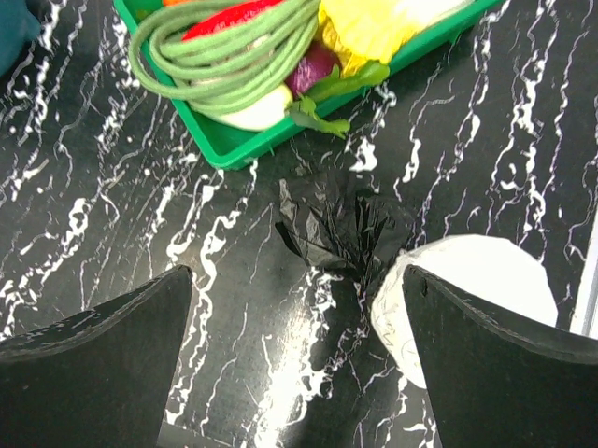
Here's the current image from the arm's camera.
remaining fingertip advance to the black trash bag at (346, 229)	16.4 cm
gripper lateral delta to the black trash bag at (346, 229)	4.8 cm to the right
